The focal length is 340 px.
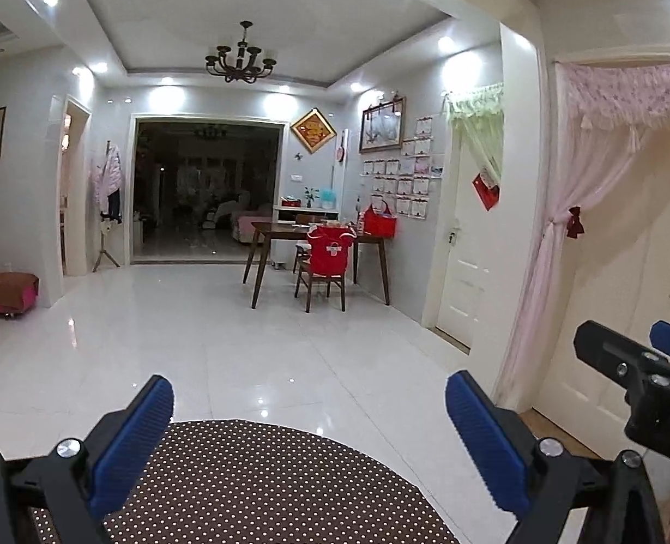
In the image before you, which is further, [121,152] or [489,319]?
[121,152]

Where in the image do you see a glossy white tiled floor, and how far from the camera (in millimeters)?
[250,343], 2408 millimeters

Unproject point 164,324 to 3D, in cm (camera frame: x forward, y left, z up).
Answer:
(250.0, 140.0, -43.0)

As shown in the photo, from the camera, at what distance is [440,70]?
2763mm

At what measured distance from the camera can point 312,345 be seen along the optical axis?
2505 millimetres

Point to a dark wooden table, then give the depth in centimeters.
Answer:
(285, 232), 317.5 centimeters

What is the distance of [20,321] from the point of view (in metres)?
1.963

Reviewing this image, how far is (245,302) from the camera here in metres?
3.290

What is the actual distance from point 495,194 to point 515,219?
0.844 metres

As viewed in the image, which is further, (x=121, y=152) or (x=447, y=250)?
(x=121, y=152)

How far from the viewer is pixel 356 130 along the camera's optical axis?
4.360 metres

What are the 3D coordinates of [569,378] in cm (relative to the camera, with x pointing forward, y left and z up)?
(159.6, -143.0, -61.9)

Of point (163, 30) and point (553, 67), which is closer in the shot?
point (553, 67)

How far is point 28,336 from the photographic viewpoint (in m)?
1.798

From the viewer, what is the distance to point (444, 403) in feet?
6.164

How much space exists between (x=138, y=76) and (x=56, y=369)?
3778 millimetres

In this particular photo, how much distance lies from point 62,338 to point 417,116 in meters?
3.819

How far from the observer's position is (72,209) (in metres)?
3.191

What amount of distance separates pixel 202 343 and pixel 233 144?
4130mm
